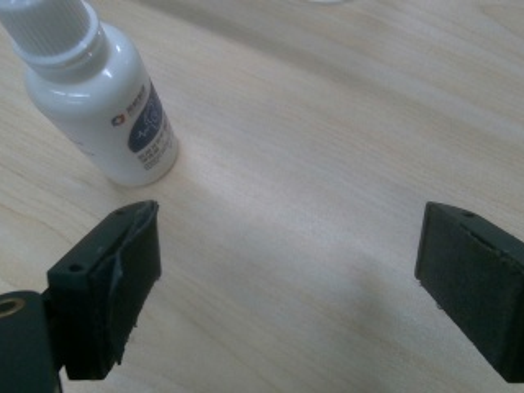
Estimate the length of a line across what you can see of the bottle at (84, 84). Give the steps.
Actual size: about 3.0 cm
Endpoints: (36, 107), (142, 59)
Size in pixels = sqrt((142 - 36)^2 + (107 - 59)^2) = 116 px
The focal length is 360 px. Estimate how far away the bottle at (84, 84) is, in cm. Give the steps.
Distance = focal length * actual size / size in pixels = 360 * 3.0 / 116 = 9.3 cm
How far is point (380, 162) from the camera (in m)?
0.137
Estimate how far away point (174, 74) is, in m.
0.152
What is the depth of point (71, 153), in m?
0.141
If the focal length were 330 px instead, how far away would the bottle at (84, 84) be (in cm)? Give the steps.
Distance = focal length * actual size / size in pixels = 330 * 3.0 / 116 = 8.5 cm
